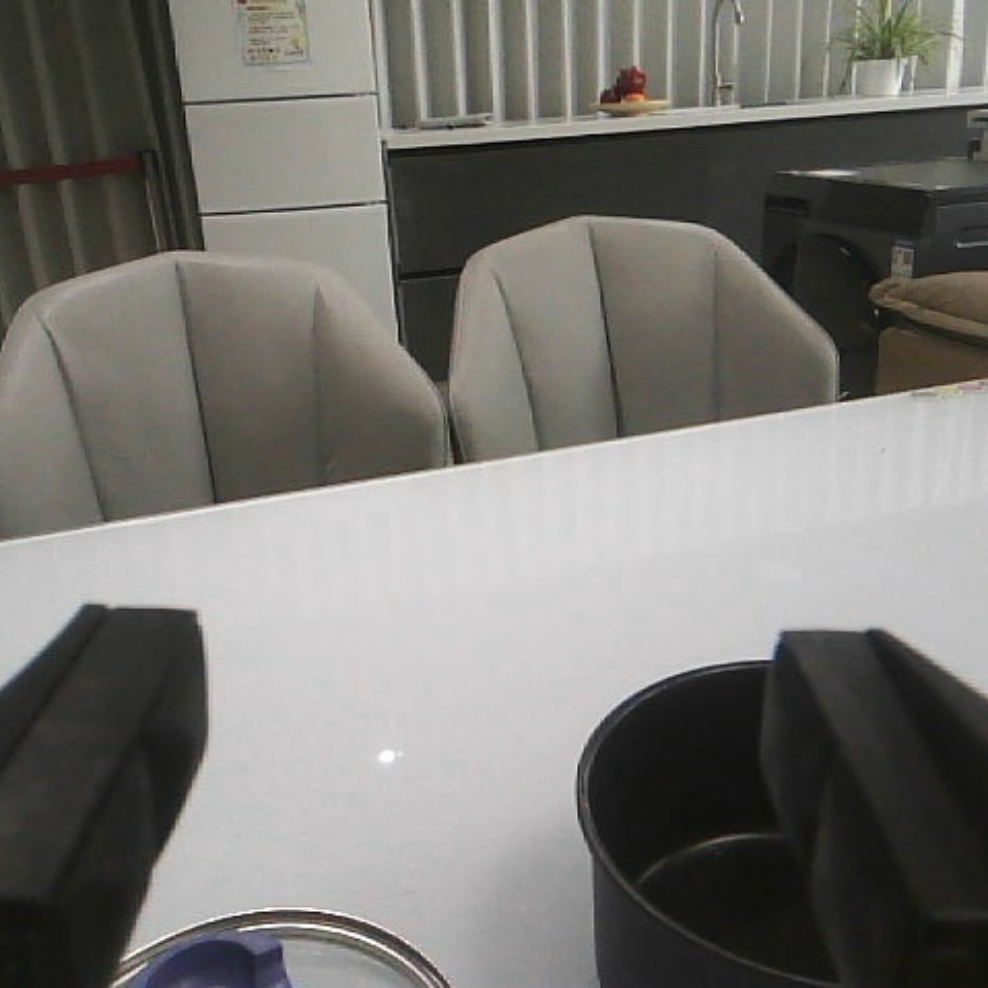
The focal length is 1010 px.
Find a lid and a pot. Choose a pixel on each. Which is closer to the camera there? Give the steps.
Lid: pixel (225, 953), depth ≈ 34.3 cm
Pot: pixel (702, 902), depth ≈ 41.7 cm
Comparison: 34.3 < 41.7
Closer to the camera: lid
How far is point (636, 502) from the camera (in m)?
0.825
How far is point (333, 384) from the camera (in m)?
1.115
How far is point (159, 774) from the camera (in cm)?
9.4
